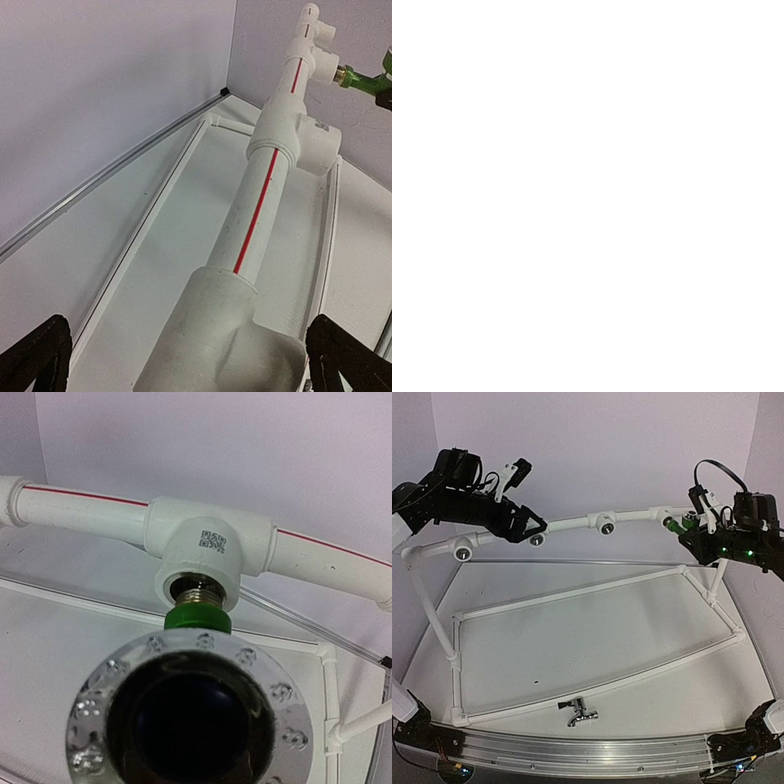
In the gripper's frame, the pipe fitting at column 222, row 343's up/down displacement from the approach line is 0.5 cm down.
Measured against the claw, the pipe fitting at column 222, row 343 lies right.
